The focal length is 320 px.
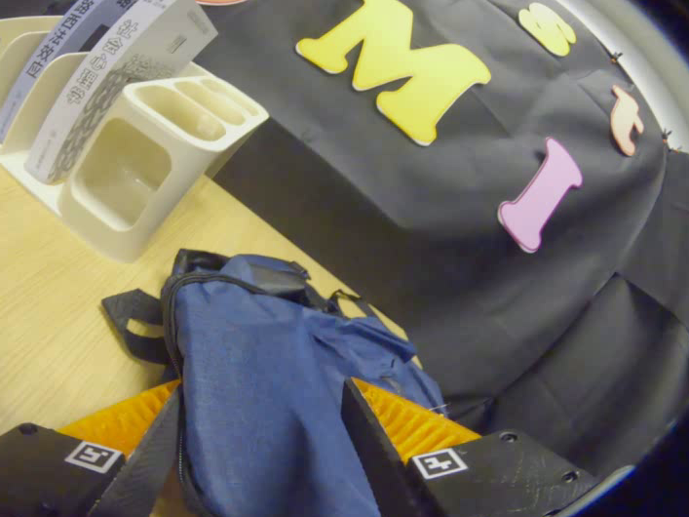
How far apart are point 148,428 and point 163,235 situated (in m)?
0.314

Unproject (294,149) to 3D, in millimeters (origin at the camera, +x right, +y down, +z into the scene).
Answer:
(-90, -249, 609)

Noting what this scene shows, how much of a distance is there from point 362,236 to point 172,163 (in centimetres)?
50.8

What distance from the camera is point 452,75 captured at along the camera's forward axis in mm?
588

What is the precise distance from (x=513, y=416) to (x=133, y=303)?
1.011 meters

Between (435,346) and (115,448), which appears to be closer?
(115,448)

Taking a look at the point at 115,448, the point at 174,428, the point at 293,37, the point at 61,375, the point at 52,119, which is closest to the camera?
the point at 115,448

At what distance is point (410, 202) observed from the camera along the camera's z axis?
0.665 m

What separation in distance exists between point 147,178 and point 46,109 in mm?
166

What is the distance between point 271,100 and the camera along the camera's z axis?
0.571 metres

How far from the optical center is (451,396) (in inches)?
33.90

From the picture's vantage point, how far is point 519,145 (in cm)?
64.0

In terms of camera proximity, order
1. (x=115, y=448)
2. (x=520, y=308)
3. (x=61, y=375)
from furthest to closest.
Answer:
1. (x=520, y=308)
2. (x=61, y=375)
3. (x=115, y=448)

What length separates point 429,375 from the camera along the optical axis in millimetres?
839

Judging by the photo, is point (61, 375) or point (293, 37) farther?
point (293, 37)

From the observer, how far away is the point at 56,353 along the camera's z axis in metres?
0.135

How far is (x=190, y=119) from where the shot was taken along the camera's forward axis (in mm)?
277

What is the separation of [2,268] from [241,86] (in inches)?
23.34

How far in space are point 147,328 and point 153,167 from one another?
0.522ft

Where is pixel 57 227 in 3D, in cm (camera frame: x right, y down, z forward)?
(-25.5, -3.7, 20.4)

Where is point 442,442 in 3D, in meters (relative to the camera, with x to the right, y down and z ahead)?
(0.038, 0.068, 0.088)

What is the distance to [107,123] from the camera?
0.601ft

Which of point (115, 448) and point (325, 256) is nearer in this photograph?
point (115, 448)
